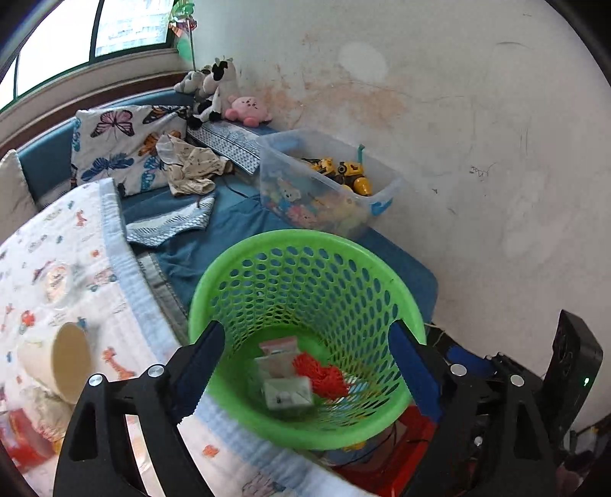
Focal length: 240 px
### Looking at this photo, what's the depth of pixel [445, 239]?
Measured from the camera, pixel [445, 239] is 0.736 metres away.

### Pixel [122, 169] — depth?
Seen from the camera, pixel [122, 169] lies at a depth of 0.702 metres.

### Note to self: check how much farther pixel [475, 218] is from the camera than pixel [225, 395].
The difference in camera distance, pixel [475, 218] minus pixel [225, 395], is 0.461 metres.

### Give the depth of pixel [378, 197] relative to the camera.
The distance between the camera and pixel [378, 197] comes out to 0.580 metres.

